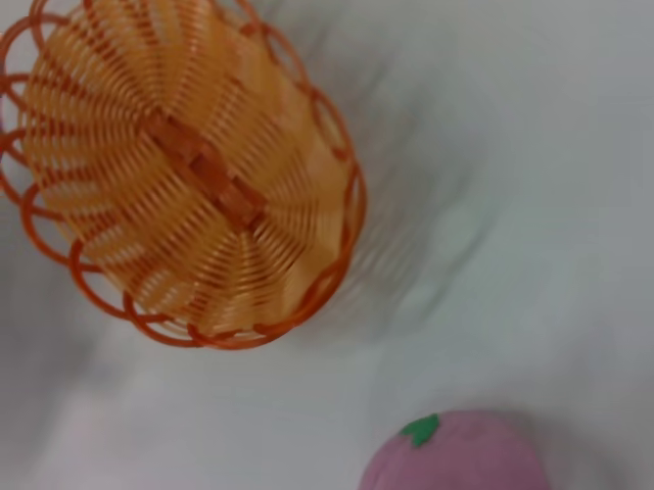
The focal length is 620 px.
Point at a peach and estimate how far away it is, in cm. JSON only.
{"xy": [455, 457], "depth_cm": 18.8}
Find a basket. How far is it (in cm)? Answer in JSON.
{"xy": [189, 168], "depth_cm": 27.2}
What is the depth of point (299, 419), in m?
0.247
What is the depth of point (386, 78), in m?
0.261
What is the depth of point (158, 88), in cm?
28.0
